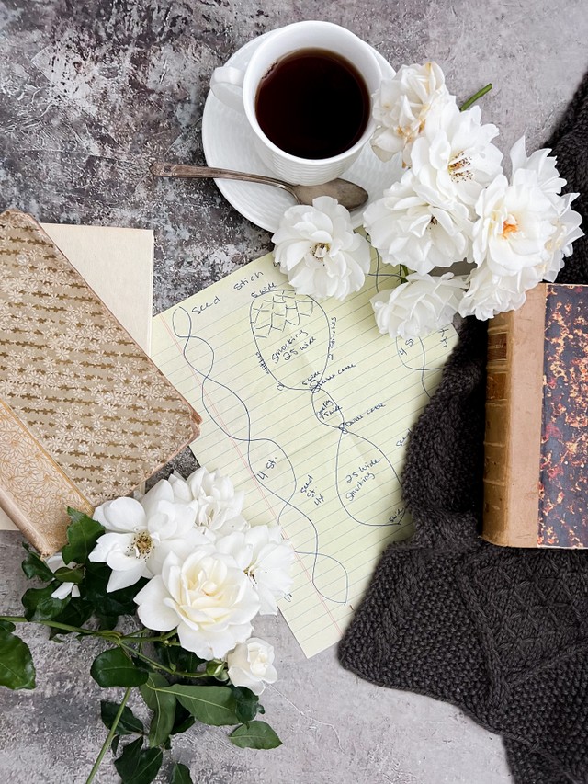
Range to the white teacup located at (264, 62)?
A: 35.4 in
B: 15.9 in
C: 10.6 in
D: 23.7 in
D
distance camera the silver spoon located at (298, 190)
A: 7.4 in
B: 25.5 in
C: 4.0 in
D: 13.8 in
B
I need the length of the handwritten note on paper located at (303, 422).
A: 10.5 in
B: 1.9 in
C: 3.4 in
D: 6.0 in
A
